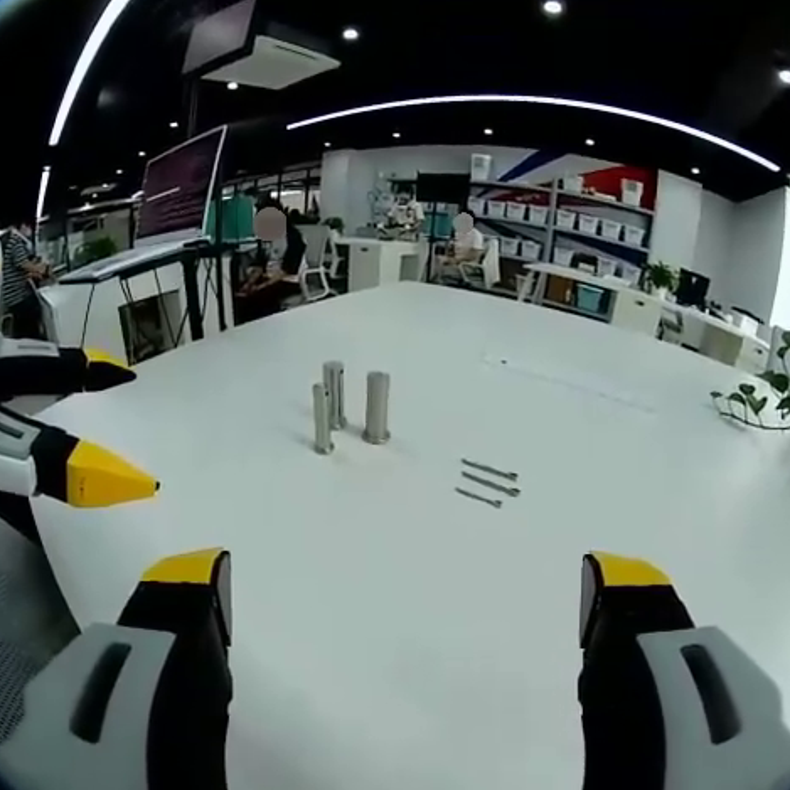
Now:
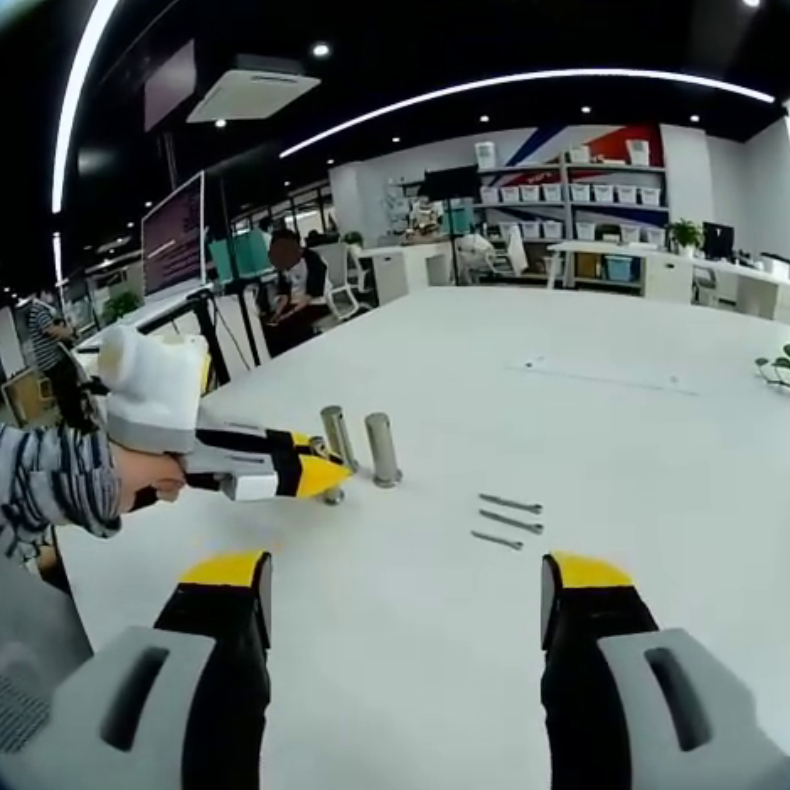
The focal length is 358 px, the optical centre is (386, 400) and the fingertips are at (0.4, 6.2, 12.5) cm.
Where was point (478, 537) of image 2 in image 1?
[461, 493]
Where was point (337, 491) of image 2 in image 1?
[328, 441]
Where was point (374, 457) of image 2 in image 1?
[368, 414]
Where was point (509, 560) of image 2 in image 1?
[489, 515]
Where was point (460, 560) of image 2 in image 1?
[444, 510]
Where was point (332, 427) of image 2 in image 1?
[331, 380]
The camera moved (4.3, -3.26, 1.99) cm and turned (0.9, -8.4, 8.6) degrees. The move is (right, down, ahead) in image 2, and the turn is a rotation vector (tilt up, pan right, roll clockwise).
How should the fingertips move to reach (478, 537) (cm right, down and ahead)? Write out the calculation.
Same point in image 1: (461, 493)
Lens distortion: small
Corrected for the turn = (461, 493) rotated by (-0.9, 8.4, -8.6) degrees = (533, 486)
Shift in x = 533 - 478 = 55 px
Pixels from centre = 533 - 386 = 147 px
Depth = (focal length * move right - pixels from centre * move ahead) / shift = (358 * 4.3 - 147 * 1.99) / 55 = (1539.4 - 292.53) / 55 = 1246.87 / 55 = 22.7 cm
Right of the camera: about 6.3 cm
Down from the camera: about 9.4 cm
Offset = (right, down, depth) - fingertips = (6.3, 9.4, 22.7) - (0.4, 6.2, 12.5) = (5.9, 3.2, 10.2) cm
Is that point where the fingertips would close? no
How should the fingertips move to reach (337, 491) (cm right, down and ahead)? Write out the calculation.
Same point in image 1: (328, 441)
Lens distortion: small
Corrected for the turn = (328, 441) rotated by (-0.9, 8.4, -8.6) degrees = (388, 450)
Shift in x = 388 - 337 = 51 px
Pixels from centre = 388 - 386 = 2 px
Depth = (focal length * move right - pixels from centre * move ahead) / shift = (358 * 4.3 - 2 * 1.99) / 51 = (1539.4 - 3.98) / 51 = 1535.42 / 51 = 30.1 cm
Right of the camera: about -4.3 cm
Down from the camera: about 7.9 cm
Offset = (right, down, depth) - fingertips = (-4.3, 7.9, 30.1) - (0.4, 6.2, 12.5) = (-4.7, 1.7, 17.6) cm
Is that point where the fingertips would close? no
